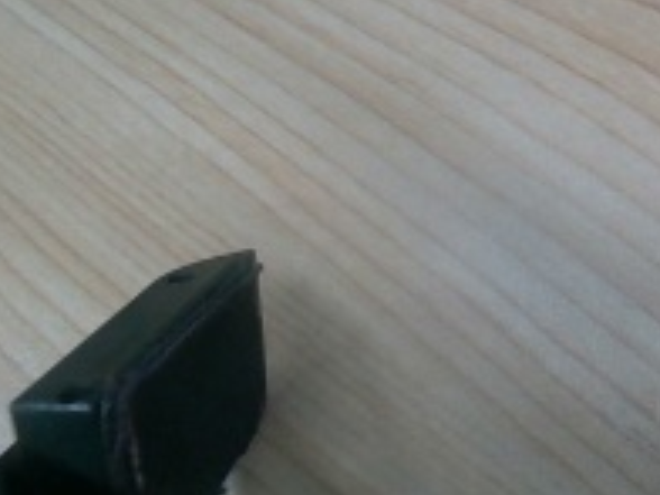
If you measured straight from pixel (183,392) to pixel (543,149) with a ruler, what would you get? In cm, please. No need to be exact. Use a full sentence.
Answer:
Pixel (543,149) lies at a distance from pixel (183,392) of about 7 cm.
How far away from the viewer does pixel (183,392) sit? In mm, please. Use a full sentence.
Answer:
The camera sees pixel (183,392) at a depth of 74 mm.
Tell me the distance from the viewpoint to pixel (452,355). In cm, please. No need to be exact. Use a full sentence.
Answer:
Measured from the camera, pixel (452,355) is 11 cm away.
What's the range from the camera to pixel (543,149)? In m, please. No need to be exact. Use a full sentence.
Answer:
The range from the camera to pixel (543,149) is 0.12 m.
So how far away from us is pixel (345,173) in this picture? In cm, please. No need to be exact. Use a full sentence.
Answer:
Pixel (345,173) lies at roughly 12 cm from the camera.
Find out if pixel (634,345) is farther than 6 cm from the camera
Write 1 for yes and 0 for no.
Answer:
1
